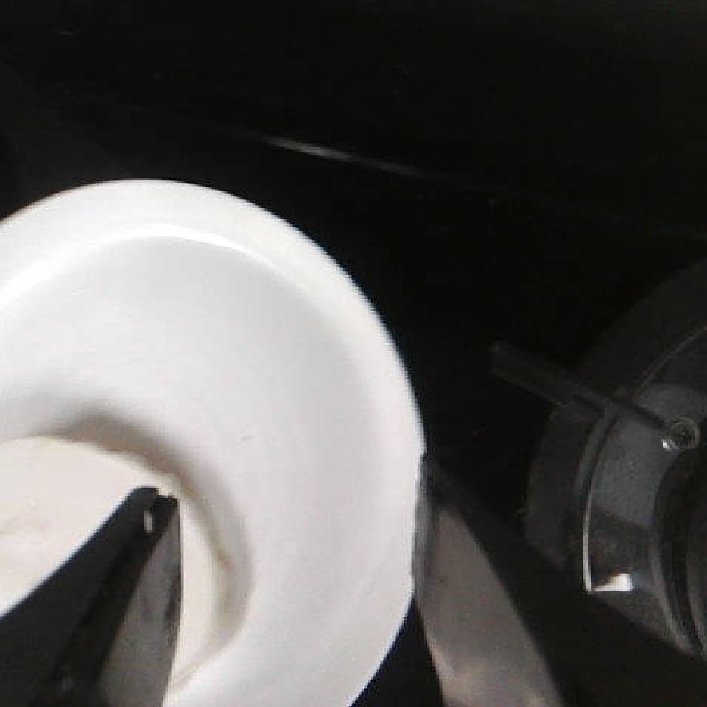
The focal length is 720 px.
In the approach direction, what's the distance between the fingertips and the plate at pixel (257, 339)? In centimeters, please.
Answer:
The plate at pixel (257, 339) lies ahead of the gripper tips, along the gripper axis, by 12 centimeters.
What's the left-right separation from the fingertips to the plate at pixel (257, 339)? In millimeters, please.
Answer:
With respect to the gripper tips, the lateral displacement of the plate at pixel (257, 339) is 11 millimeters left.
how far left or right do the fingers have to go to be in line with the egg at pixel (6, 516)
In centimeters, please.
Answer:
To line the gripper up with the egg at pixel (6, 516), it needs to move 10 centimeters left.
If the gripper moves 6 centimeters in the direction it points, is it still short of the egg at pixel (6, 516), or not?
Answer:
Yes.
